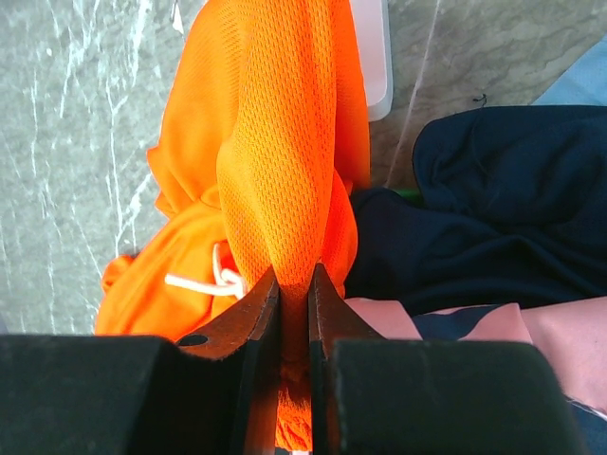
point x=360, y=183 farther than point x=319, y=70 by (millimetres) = 99
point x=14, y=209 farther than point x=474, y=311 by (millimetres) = 345
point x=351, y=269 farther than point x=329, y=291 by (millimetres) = 97
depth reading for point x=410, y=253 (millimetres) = 189
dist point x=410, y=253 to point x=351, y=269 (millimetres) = 34
